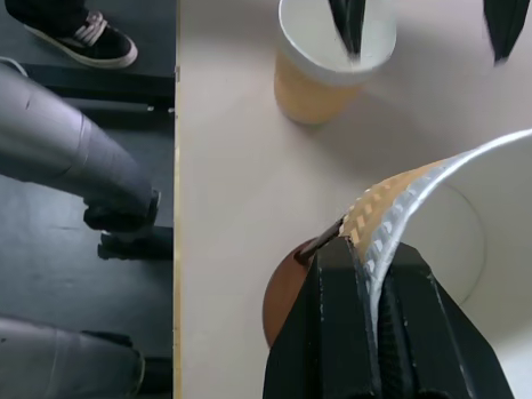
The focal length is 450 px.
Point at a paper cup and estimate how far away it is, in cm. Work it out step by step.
Pixel: (319, 78)
Edge pixels: (277, 46), (390, 53)
Span in the image = sqrt((390 - 277)^2 + (53 - 46)^2) = 113 px
Physical span ≈ 6.6 cm
Distance = focal length * physical span / span in the image = 450 * 6.6 / 113 = 26.3 cm
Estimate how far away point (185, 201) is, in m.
0.304
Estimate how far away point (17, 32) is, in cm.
100.2
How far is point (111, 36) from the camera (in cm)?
96.4
